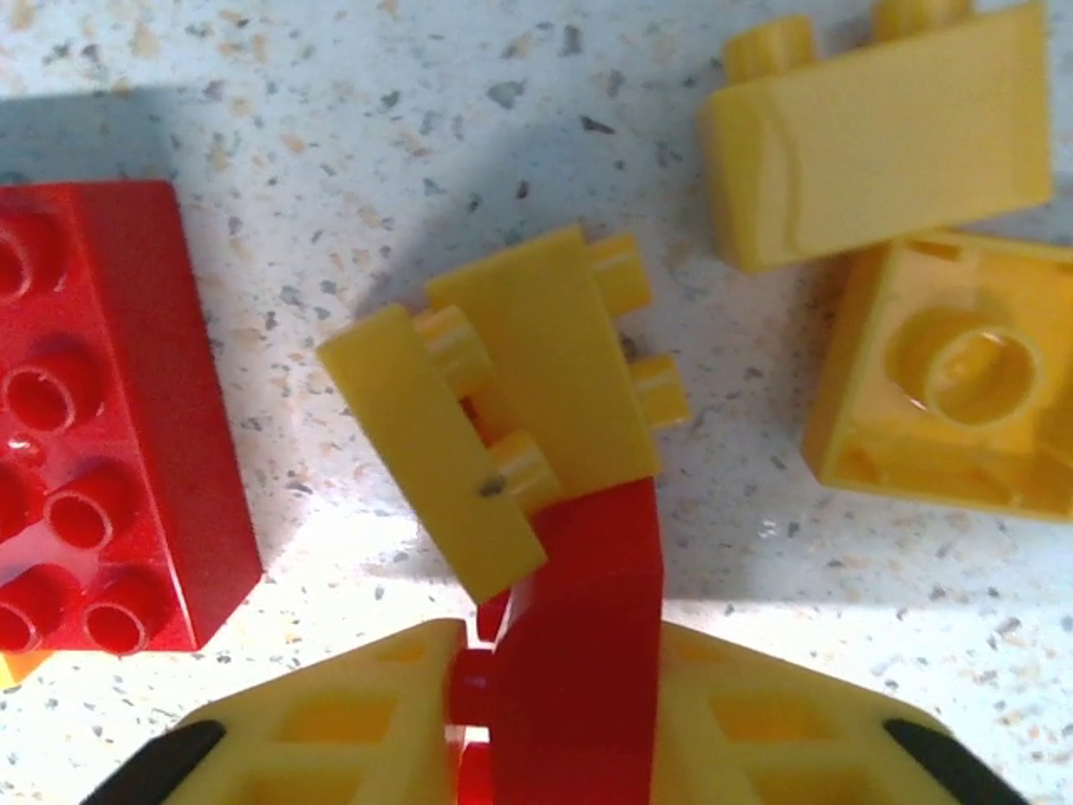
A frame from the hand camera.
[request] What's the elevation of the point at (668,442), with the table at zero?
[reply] 0.0 cm
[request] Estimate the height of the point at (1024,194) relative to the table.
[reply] 1.5 cm
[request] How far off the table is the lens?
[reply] 9.0 cm
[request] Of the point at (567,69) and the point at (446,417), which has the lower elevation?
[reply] The point at (567,69)
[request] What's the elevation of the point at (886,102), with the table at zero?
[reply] 1.5 cm
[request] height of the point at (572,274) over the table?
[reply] 1.6 cm
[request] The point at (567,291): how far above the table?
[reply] 1.6 cm
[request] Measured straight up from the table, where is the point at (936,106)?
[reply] 1.5 cm
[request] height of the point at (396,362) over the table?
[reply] 3.0 cm
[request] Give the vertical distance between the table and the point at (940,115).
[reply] 1.5 cm
